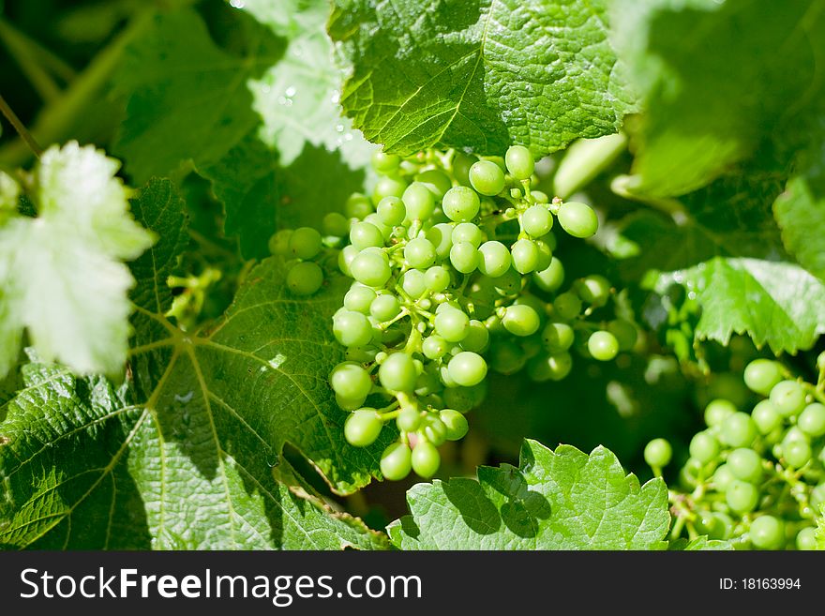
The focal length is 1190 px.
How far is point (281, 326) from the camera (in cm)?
32.9
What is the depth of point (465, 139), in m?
0.323
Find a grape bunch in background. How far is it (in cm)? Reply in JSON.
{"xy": [448, 294], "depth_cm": 30.1}
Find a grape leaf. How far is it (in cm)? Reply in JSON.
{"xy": [537, 507], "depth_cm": 33.0}
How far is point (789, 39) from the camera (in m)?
0.267
